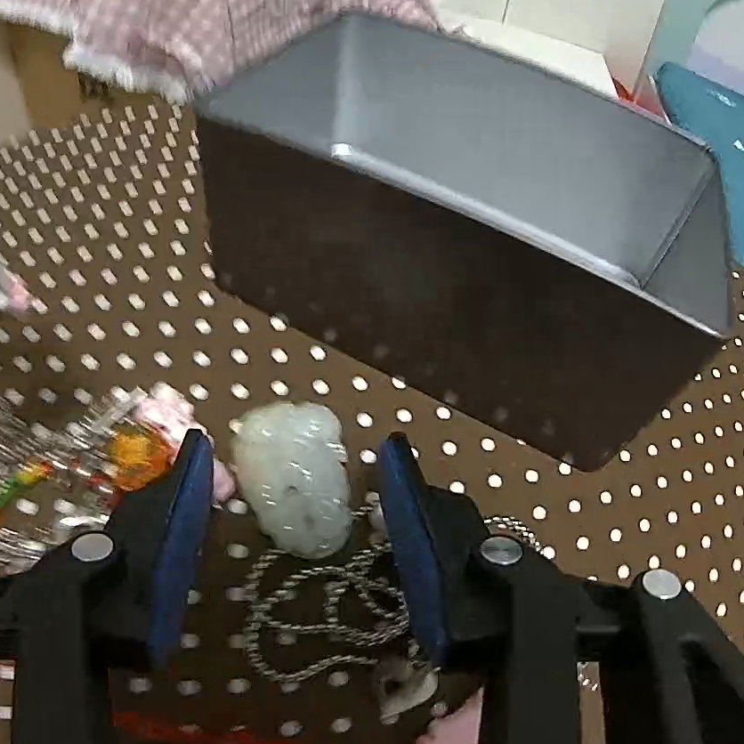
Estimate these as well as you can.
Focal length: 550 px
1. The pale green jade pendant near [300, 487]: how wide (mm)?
~25 mm
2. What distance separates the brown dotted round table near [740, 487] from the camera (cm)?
~14 cm
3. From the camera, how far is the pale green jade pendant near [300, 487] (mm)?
~118 mm
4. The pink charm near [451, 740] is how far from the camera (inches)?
~4 in
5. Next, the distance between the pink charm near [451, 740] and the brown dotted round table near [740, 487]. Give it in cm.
~13 cm
